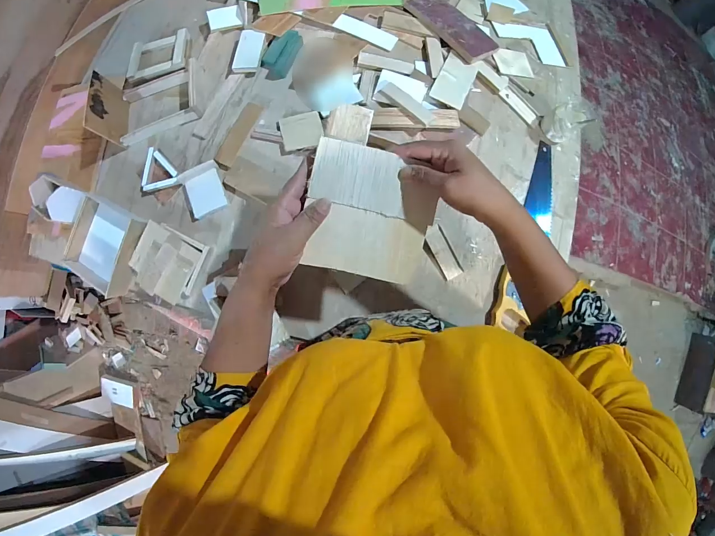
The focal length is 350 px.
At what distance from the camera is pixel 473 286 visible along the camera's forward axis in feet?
1.900

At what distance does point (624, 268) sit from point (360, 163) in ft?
5.018

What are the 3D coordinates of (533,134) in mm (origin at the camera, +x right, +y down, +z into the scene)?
(350, -270, 587)

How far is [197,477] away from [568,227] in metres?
0.708

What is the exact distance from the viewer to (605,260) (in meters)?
1.224

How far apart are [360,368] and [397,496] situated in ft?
0.418

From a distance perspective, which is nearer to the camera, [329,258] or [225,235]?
[329,258]

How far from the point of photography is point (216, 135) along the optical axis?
21.79 inches

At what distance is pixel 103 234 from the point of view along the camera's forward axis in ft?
1.735

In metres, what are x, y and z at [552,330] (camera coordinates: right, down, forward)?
(0.218, 0.065, 0.336)

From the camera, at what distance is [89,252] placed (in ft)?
1.710

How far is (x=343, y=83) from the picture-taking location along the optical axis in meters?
0.566

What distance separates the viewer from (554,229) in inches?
23.16

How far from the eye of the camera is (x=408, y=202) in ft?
1.173

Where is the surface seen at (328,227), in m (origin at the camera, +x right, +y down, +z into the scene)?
(-0.030, -0.042, 0.356)

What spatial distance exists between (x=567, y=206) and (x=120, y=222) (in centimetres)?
86.4

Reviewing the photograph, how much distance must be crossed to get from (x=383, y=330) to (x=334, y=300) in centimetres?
17.9

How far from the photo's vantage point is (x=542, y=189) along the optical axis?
23.24 inches

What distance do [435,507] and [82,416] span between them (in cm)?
166.1
